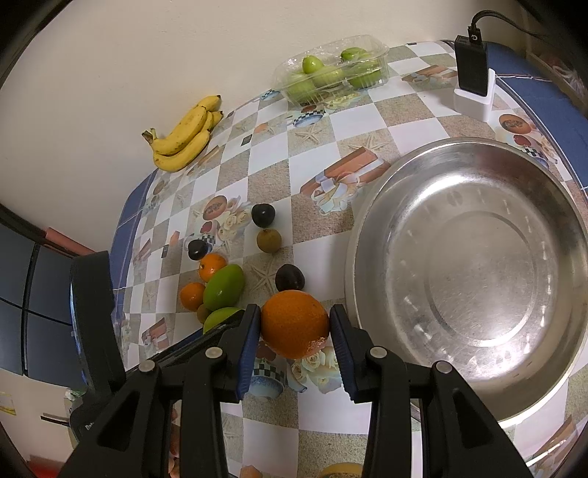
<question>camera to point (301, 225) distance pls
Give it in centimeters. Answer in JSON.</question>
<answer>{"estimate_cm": 23.5}</answer>
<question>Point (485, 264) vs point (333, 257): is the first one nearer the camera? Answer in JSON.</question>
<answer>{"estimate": true}</answer>
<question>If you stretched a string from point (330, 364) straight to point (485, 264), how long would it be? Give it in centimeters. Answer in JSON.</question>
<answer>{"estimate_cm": 15.6}</answer>
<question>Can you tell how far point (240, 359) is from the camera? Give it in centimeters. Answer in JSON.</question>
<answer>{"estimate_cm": 7.7}</answer>
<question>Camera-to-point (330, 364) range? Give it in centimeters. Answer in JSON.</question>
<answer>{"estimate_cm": 17.2}</answer>
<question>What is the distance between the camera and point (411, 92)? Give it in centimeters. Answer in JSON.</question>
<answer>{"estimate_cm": 21.9}</answer>
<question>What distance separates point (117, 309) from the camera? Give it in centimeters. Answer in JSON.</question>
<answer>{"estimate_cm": 41.9}</answer>
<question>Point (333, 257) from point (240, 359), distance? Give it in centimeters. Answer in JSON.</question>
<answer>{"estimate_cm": 14.5}</answer>
